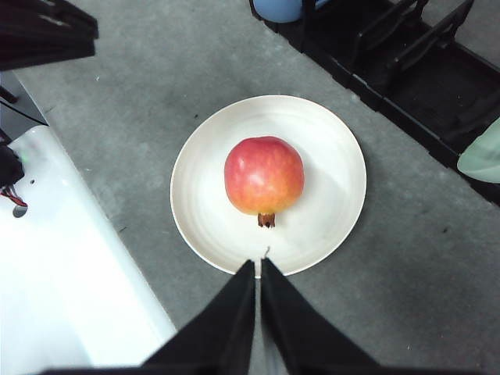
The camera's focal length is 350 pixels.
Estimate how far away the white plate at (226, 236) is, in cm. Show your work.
True span ≈ 20.0 cm
Edges: (170, 185), (365, 185)
Apparent span = 365 − 170 = 195 px
Depth = focal length × true span ÷ apparent span = 350 × 20.0 ÷ 195 = 35.9 cm
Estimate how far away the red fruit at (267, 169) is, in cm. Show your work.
True span ≈ 7.8 cm
Edges: (236, 207), (289, 145)
Apparent span = √((289 − 236)² + (207 − 145)²) = 82 px
Depth = focal length × true span ÷ apparent span = 350 × 7.8 ÷ 82 = 33.3 cm
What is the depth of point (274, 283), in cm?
10.3
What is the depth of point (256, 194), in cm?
31.7
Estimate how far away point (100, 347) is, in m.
0.35
